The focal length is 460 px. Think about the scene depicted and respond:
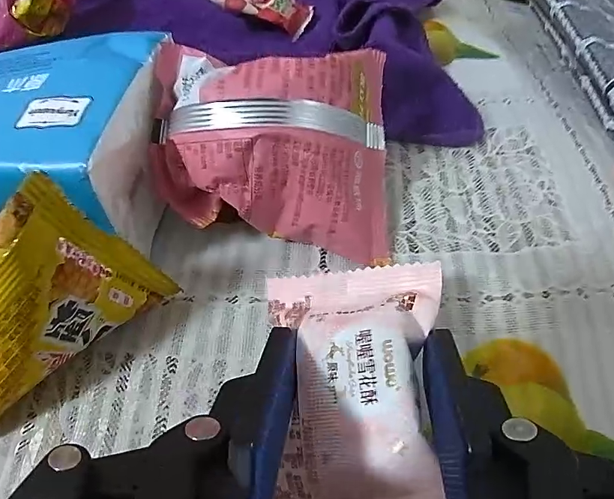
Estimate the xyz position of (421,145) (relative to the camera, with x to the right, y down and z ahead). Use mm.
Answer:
(52, -47, 201)

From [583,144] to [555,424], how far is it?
0.146 meters

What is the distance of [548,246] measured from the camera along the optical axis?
161 millimetres

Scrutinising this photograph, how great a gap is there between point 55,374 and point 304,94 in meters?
0.125

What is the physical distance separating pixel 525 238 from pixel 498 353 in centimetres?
5.2

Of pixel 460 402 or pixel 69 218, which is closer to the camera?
pixel 460 402

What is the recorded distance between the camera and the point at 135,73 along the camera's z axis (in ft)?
0.479

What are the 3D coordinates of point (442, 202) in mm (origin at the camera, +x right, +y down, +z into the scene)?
(54, -19, 179)

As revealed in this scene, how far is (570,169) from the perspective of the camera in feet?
0.610

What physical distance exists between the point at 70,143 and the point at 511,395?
15.4cm

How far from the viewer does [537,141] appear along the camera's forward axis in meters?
0.200

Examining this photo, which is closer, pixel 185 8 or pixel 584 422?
pixel 584 422

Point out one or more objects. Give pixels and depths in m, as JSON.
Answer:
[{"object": "blue tissue pack", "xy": [0, 135], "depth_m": 0.128}, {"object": "pale pink snack packet", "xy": [361, 390], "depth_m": 0.102}]

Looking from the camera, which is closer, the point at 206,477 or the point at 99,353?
the point at 206,477

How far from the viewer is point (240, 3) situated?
0.837 feet

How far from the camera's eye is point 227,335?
0.147 meters

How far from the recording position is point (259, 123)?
0.452 feet

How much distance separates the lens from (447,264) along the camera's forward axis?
0.160 metres
